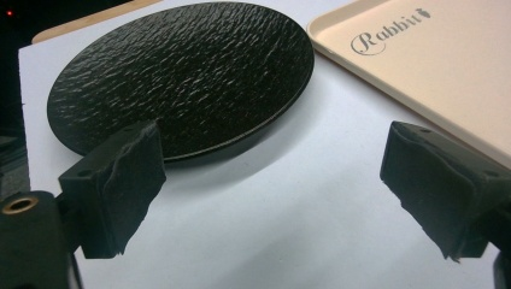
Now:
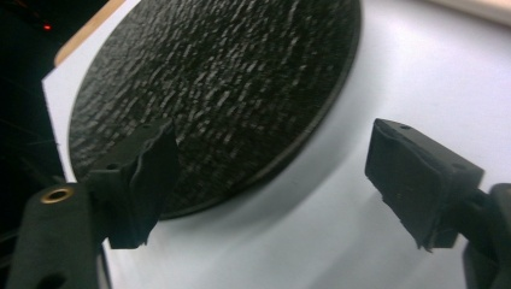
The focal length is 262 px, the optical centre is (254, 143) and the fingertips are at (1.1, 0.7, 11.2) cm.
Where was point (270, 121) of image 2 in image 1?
[238, 116]
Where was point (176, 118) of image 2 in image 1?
[159, 103]
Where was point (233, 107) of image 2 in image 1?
[210, 104]
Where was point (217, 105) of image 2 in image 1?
[197, 101]
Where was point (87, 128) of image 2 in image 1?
[71, 92]
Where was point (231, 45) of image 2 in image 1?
[218, 65]
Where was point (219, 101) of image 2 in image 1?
[200, 99]
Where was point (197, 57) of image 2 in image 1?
[187, 66]
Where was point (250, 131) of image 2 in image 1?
[221, 120]
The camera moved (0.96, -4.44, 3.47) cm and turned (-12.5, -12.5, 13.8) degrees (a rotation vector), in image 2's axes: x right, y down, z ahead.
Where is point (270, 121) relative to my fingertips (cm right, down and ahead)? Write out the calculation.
Same point in image 1: (238, 116)
Lens distortion: small
Corrected for the turn = (238, 116) rotated by (12.5, 12.5, -13.8) degrees = (282, 54)
Disparity in y = 54 - 121 = -67 px
Pixels from centre = 54 - 143 = -89 px
Depth = (focal length * move down - pixels from centre * move ahead) / disparity = (262 * (-4.44) - (-89) * 3.47) / (-67) = (-1163.28 - (-308.83)) / (-67) = -854.45 / (-67) = 12.8 cm
Right of the camera = (x - centre x) * depth / focal length = (270 - 254) * 12.8 / 262 = 0.8 cm
Down from the camera = (y - centre y) * depth / focal length = (121 - 143) * 12.8 / 262 = -1.1 cm
From the fingertips = (right, down, depth) - fingertips = (0.8, -1.1, 12.8) - (1.1, 0.7, 11.2) = (-0.3, -1.8, 1.6) cm
Between the fingers? no
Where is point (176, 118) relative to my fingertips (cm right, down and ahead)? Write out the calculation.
Same point in image 1: (159, 103)
Lens distortion: small
Corrected for the turn = (159, 103) rotated by (12.5, 12.5, -13.8) degrees = (203, 64)
Disparity in y = 64 - 118 = -54 px
Pixels from centre = 64 - 143 = -79 px
Depth = (focal length * move down - pixels from centre * move ahead) / disparity = (262 * (-4.44) - (-79) * 3.47) / (-54) = (-1163.28 - (-274.13)) / (-54) = -889.15 / (-54) = 16.5 cm
Right of the camera = (x - centre x) * depth / focal length = (176 - 254) * 16.5 / 262 = -4.9 cm
Down from the camera = (y - centre y) * depth / focal length = (118 - 143) * 16.5 / 262 = -1.6 cm
From the fingertips = (right, down, depth) - fingertips = (-4.9, -1.6, 16.5) - (1.1, 0.7, 11.2) = (-6.0, -2.3, 5.3) cm
Between the fingers? no
